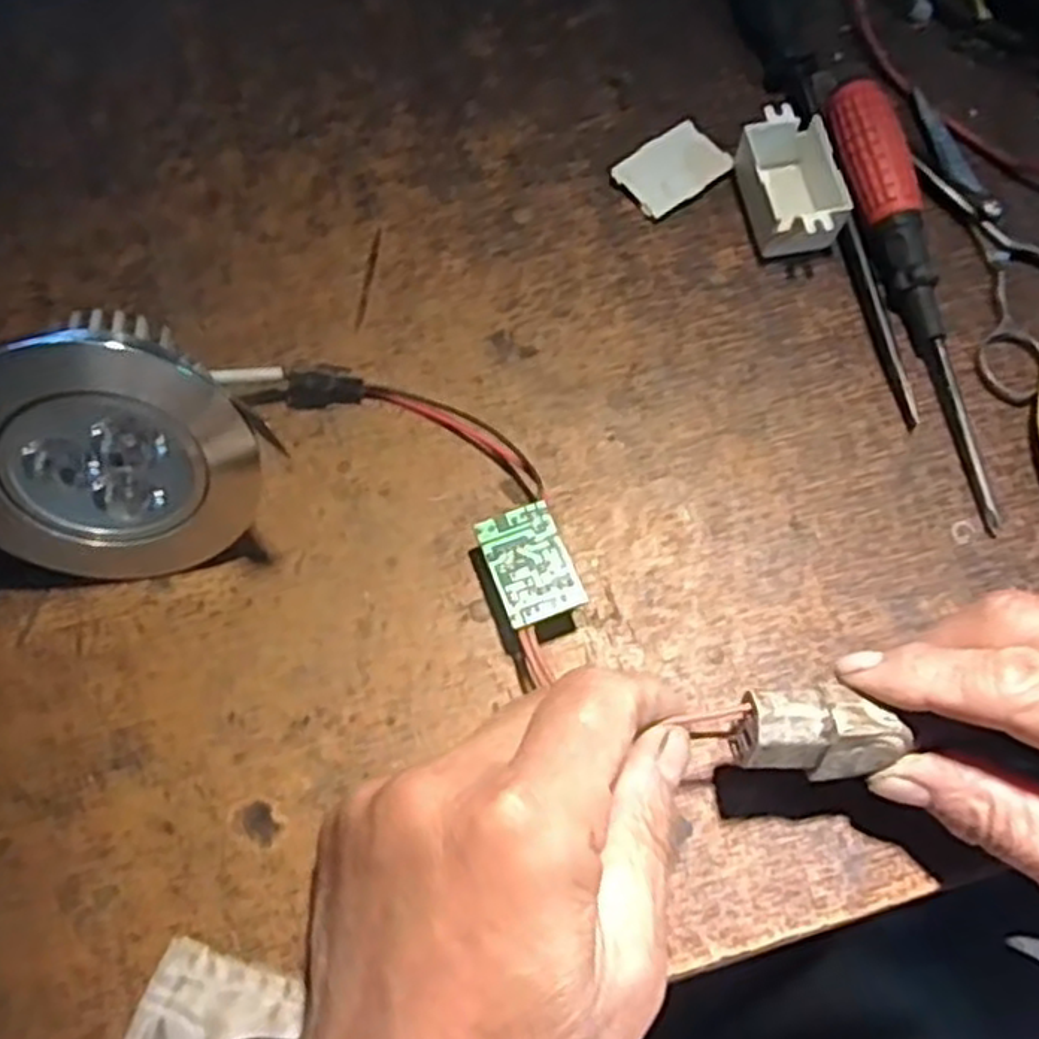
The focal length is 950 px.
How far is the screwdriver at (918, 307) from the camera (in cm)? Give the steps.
Opposite edges: (846, 80), (998, 534)
Actual size parallel to the image plane ≈ 16.3 cm
Size in the image = √((998 − 846)² + (534 − 80)²) = 479 px
Depth = focal length × actual size / size in the image = 950 × 16.3 / 479 = 32.3 cm
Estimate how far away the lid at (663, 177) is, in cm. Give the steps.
Opposite edges: (630, 199), (712, 141)
Actual size parallel to the image plane ≈ 3.7 cm
Size in the image = √((712 − 630)² + (199 − 141)²) = 100 px
Depth = focal length × actual size / size in the image = 950 × 3.7 / 100 = 35.1 cm
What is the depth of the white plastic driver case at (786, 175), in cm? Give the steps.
Opposite edges: (789, 107), (789, 258)
Actual size parallel to the image plane ≈ 5.3 cm
Size in the image = 258 − 107 = 151 px
Depth = focal length × actual size / size in the image = 950 × 5.3 / 151 = 33.3 cm
